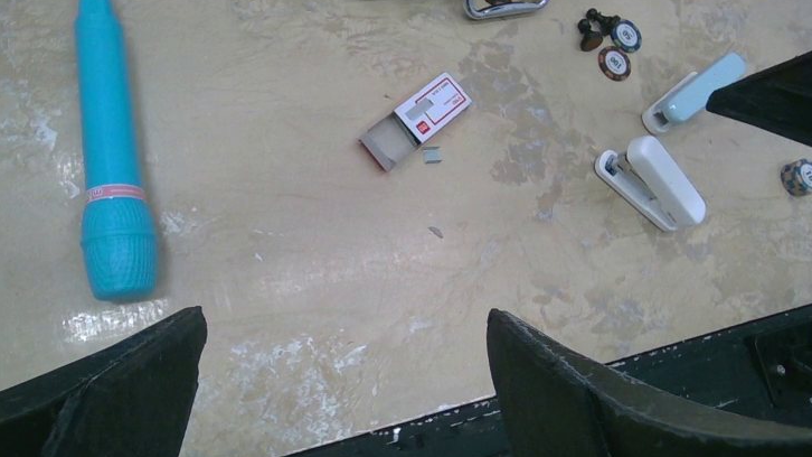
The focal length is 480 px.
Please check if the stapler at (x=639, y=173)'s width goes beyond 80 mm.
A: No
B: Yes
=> A
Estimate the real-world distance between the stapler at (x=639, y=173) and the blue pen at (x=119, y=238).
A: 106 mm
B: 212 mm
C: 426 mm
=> C
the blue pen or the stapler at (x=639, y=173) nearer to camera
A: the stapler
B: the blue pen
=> B
